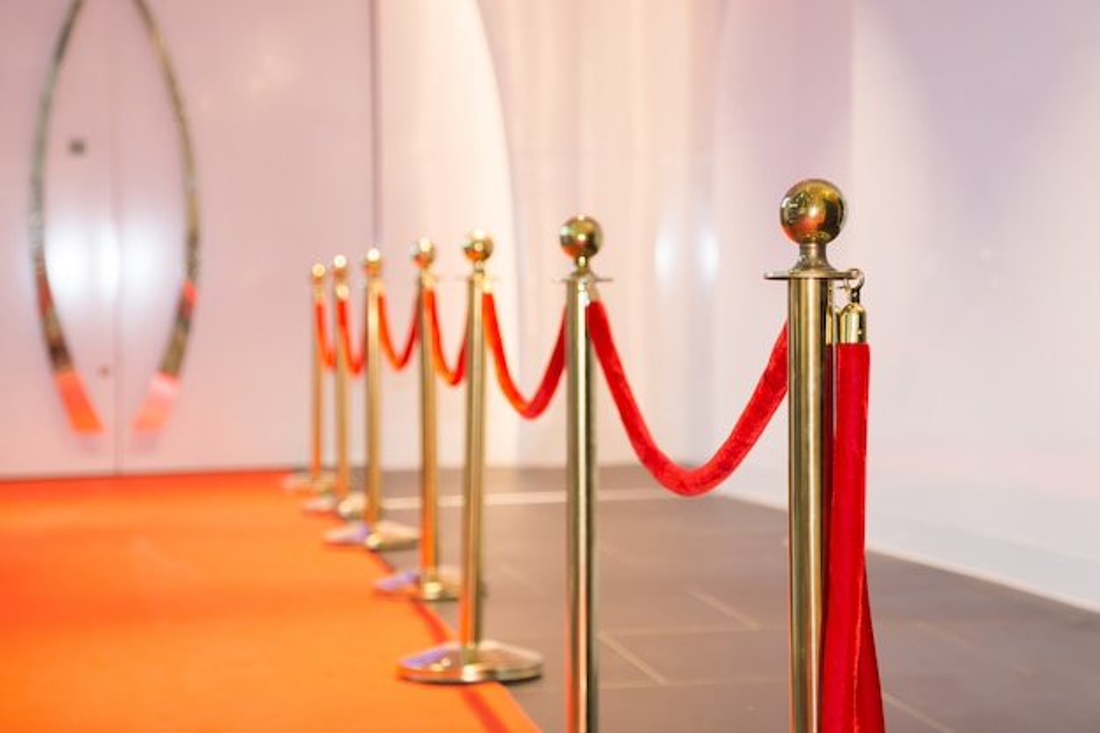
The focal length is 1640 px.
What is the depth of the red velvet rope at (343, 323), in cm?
854.7
